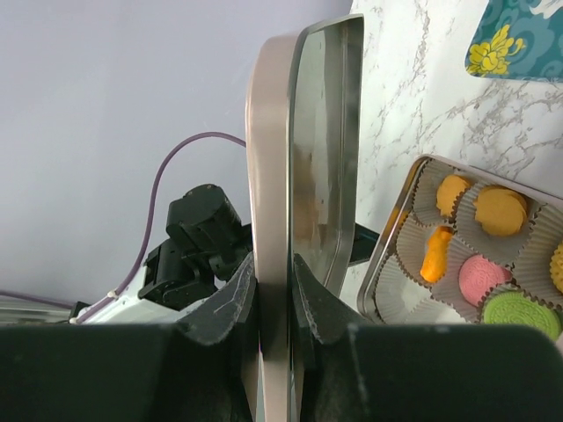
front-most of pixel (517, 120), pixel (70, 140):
pixel (517, 120)
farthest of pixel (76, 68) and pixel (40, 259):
pixel (40, 259)
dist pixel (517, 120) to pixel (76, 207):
749 millimetres
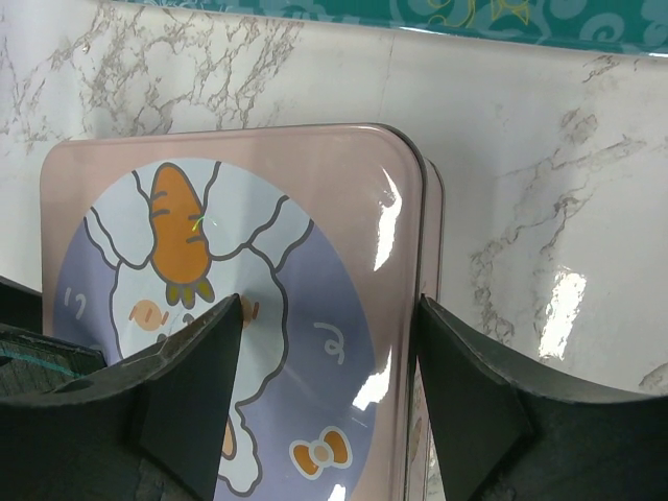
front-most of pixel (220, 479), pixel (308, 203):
pixel (308, 203)
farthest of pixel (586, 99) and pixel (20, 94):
pixel (20, 94)
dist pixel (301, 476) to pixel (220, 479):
37 millimetres
